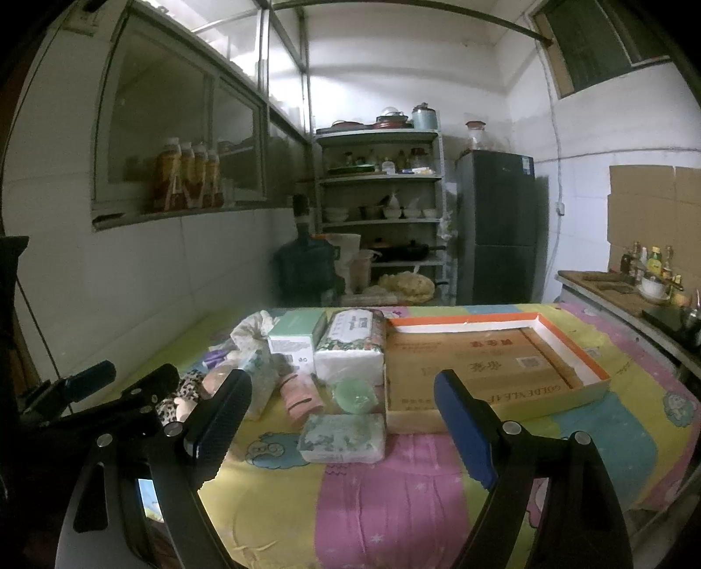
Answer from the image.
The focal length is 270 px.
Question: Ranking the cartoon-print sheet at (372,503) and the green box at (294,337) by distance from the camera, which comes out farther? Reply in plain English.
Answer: I'd go with the green box.

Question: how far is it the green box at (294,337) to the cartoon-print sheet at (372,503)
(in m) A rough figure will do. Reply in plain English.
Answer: Best guess: 0.22 m.

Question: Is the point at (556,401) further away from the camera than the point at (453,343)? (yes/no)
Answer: no

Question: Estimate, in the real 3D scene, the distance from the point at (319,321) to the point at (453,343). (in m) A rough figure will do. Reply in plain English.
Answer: Looks like 0.21 m.

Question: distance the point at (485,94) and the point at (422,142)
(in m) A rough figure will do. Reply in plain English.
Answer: ~0.96 m

